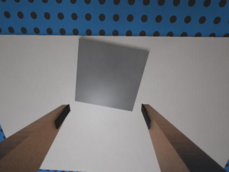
Q1. What is the forward (approach-axis) distance from the jaw tips to the tile?
[A] 6 inches
[B] 4 inches
A1. B

